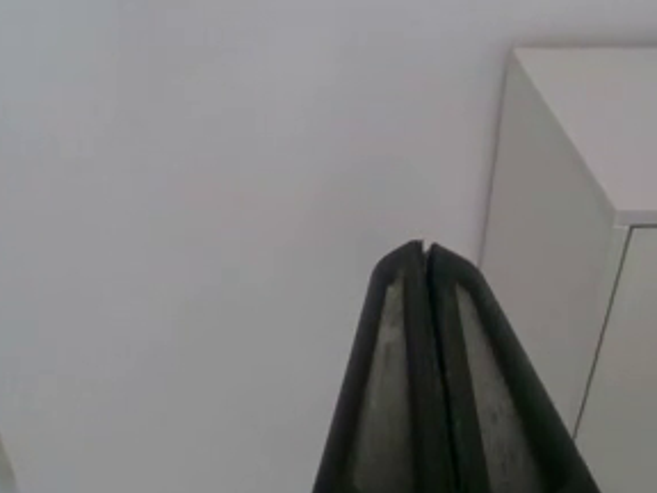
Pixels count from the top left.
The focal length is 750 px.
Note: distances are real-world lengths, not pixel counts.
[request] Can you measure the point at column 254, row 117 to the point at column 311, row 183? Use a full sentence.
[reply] The 3D distance between the point at column 254, row 117 and the point at column 311, row 183 comes to 8.3 centimetres.
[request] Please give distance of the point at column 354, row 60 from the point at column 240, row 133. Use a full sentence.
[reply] Going straight from the point at column 354, row 60 to the point at column 240, row 133 covers 12.2 centimetres.
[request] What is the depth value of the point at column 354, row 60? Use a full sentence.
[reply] The point at column 354, row 60 lies at roughly 66.1 centimetres from the camera.
